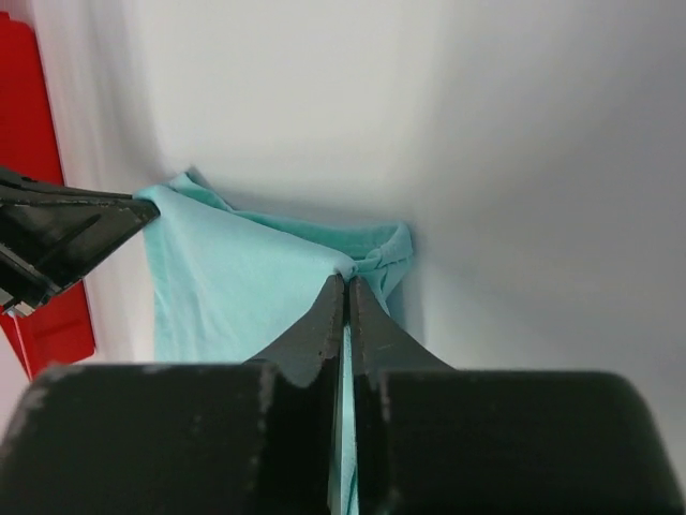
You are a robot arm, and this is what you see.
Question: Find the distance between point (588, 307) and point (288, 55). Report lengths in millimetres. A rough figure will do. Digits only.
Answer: 170

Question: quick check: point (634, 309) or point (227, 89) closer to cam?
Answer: point (634, 309)

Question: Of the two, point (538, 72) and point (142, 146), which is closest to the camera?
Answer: point (538, 72)

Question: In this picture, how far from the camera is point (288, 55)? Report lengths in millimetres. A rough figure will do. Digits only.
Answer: 202

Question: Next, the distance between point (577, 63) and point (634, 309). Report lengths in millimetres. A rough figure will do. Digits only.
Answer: 74

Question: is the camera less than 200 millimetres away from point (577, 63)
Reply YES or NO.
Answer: YES

